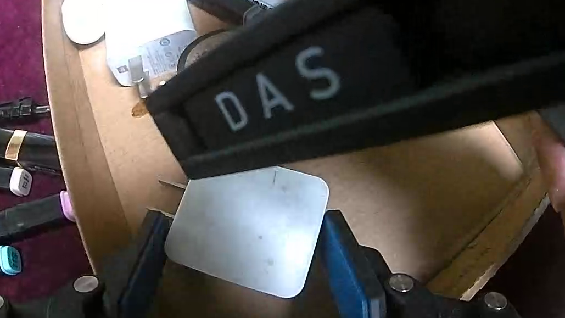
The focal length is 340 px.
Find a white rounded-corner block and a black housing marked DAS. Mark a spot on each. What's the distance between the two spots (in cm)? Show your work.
White rounded-corner block: at (249, 229), depth ≈ 11.1 cm
Black housing marked DAS: at (314, 87), depth ≈ 4.3 cm
Difference across the image ≈ 4.0 cm
Depth difference = 11.1 - 4.3 = 6.8 cm
Straight-line distance = √(difference across the image² + depth difference²) = √(4.0² + 6.8²) = 7.9 cm
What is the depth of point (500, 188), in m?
0.137
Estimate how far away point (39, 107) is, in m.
0.164
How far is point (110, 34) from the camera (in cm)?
15.7
